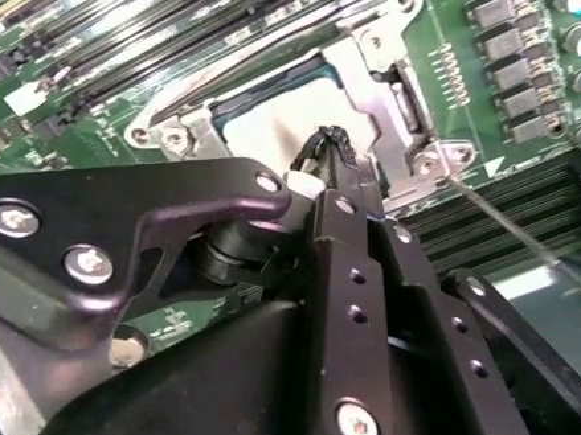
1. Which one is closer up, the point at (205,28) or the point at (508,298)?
point at (205,28)
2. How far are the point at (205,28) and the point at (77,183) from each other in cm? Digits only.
8.3
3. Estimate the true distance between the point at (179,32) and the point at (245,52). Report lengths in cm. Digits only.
2.0
